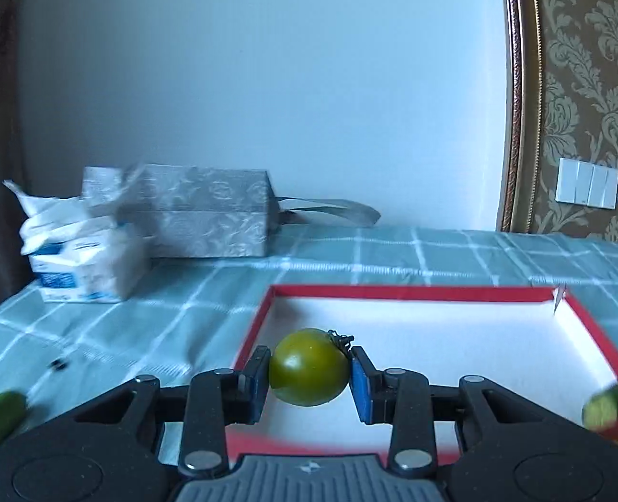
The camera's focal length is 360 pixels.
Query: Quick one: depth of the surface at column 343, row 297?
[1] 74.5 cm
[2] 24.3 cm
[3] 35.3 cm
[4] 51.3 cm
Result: 3
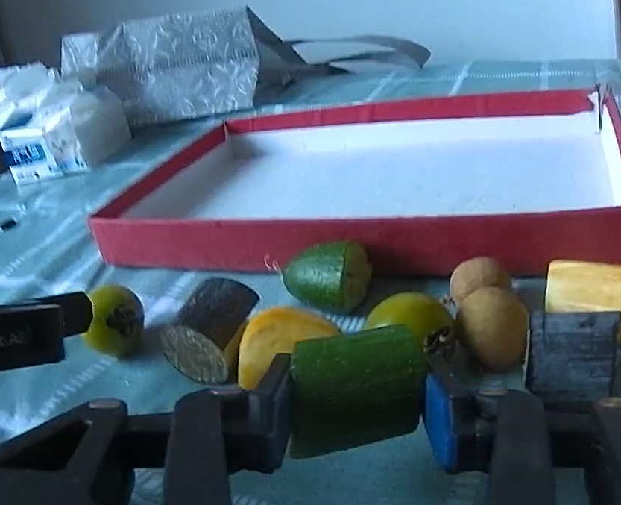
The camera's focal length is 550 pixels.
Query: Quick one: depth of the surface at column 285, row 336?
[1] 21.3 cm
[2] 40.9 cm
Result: 1
